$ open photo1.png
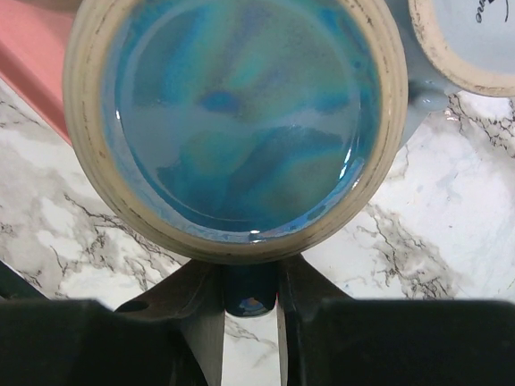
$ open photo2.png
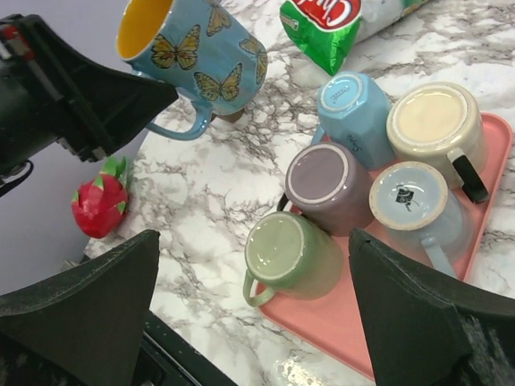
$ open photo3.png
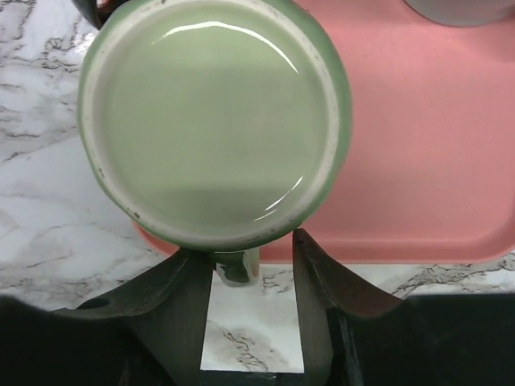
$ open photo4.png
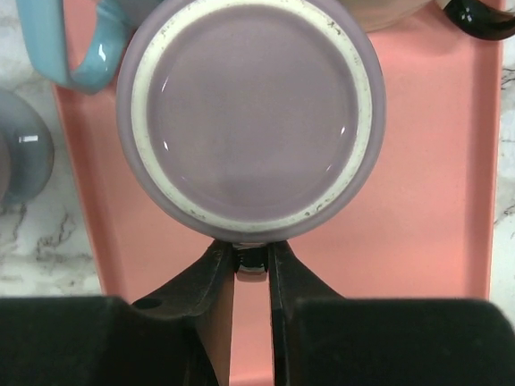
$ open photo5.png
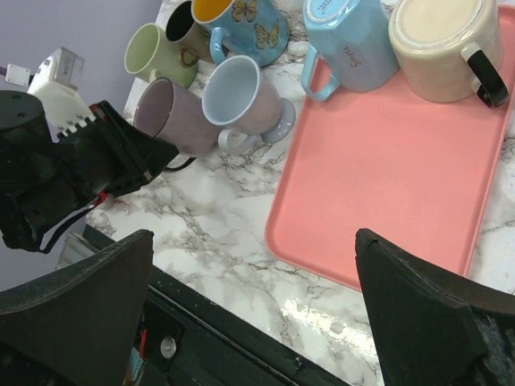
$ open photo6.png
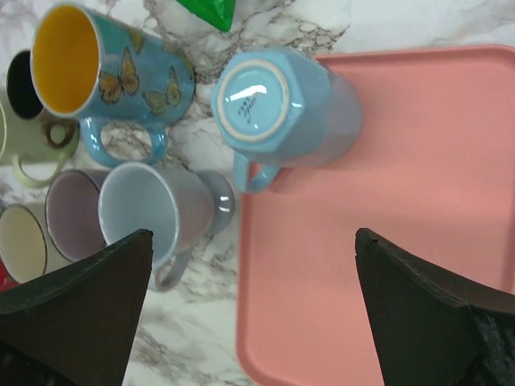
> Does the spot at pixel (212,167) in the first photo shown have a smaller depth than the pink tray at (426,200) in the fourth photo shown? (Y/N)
Y
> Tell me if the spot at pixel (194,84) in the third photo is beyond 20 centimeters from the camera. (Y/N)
N
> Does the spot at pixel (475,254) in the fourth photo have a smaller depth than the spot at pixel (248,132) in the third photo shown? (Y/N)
N
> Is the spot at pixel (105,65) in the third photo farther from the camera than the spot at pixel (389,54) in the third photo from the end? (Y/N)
N
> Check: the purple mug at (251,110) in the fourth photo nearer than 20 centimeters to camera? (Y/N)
Y
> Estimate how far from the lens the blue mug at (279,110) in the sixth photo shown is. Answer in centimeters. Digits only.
19.6
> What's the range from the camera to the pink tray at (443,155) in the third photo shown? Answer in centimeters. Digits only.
18.3
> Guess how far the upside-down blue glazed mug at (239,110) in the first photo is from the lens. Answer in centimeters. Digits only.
8.7
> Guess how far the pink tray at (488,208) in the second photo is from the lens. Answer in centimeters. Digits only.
33.7
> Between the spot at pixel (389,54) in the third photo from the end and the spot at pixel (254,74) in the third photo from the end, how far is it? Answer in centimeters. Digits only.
11.0
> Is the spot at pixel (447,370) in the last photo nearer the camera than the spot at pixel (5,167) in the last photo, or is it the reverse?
spot at pixel (447,370) in the last photo
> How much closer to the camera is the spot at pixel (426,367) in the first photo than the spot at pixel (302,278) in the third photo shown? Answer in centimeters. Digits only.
7.5
